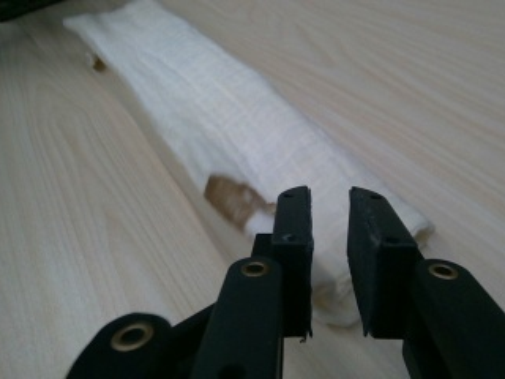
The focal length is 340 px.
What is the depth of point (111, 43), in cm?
26.3
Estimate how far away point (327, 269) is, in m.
0.124
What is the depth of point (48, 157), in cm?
21.1
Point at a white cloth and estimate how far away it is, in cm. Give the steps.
Location: (235, 133)
Opposite edges: (197, 186), (277, 94)
Size in the image = sqrt((277 - 197)^2 + (186 - 94)^2) = 122 px
Actual size ≈ 7.0 cm
Depth = focal length * actual size / size in the image = 340 * 7.0 / 122 = 19.5 cm
